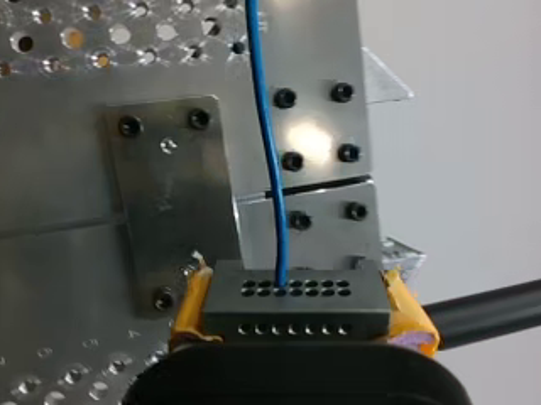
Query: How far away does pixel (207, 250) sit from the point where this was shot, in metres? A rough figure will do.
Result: about 0.24 metres
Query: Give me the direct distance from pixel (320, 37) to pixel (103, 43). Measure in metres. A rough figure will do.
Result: about 0.10 metres
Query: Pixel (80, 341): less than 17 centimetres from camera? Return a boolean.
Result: false
